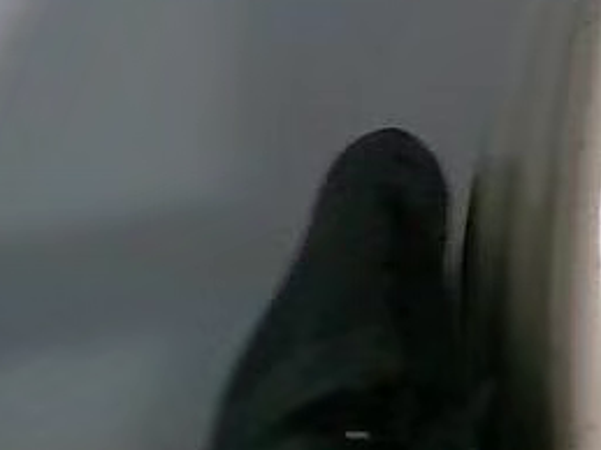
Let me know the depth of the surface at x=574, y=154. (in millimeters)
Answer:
60 mm
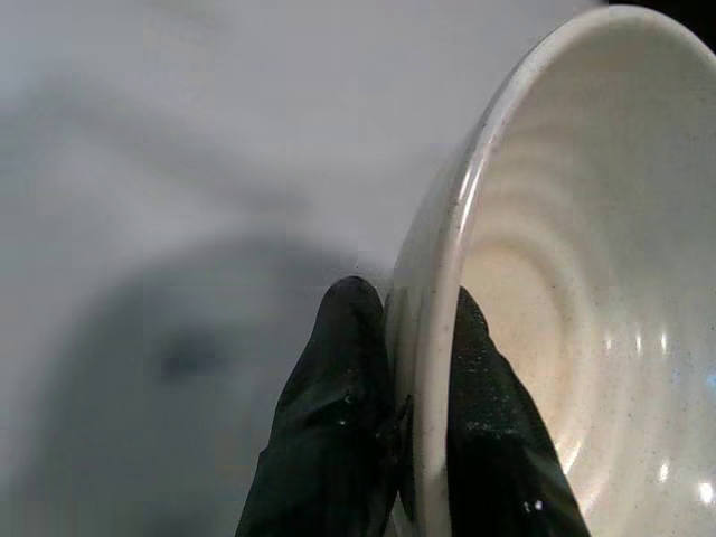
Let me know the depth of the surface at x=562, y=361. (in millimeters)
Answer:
151 mm
